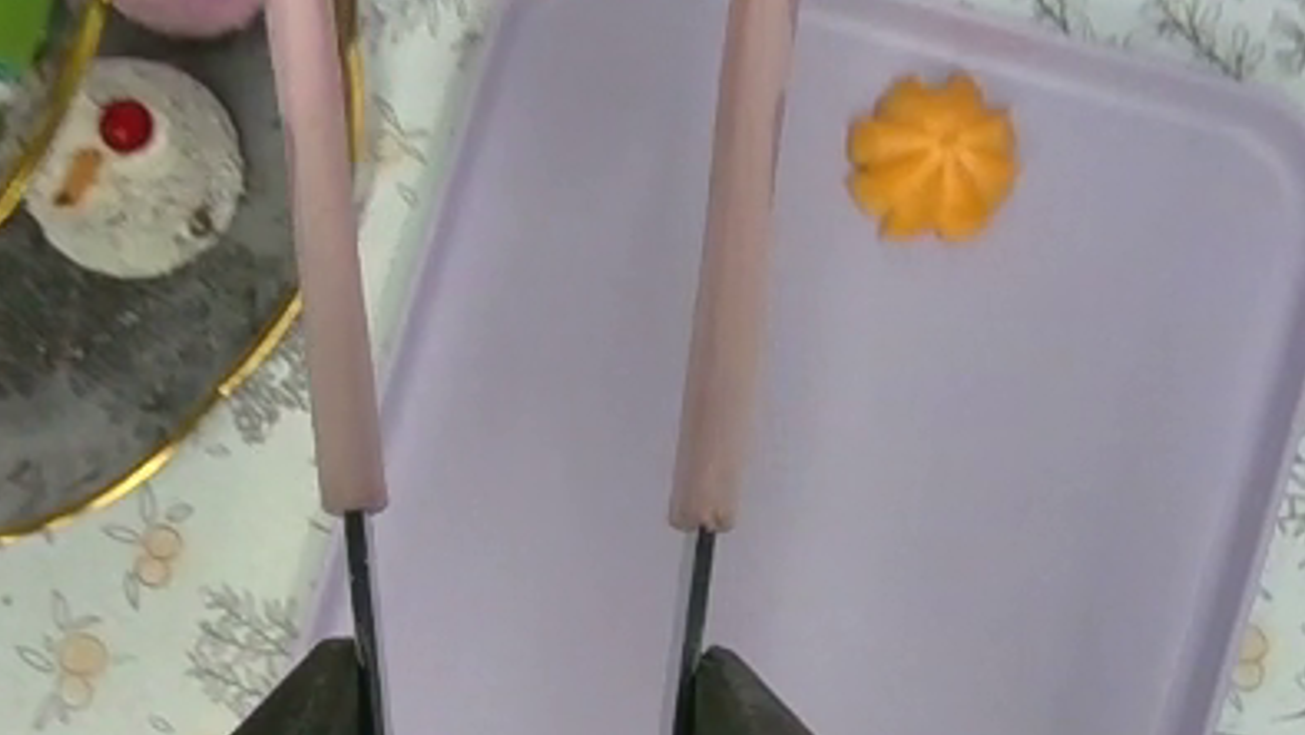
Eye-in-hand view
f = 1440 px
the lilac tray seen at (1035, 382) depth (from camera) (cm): 36.2
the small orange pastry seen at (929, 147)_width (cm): 4.1
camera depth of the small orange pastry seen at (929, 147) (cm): 35.6
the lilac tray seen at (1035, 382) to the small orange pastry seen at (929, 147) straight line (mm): 65
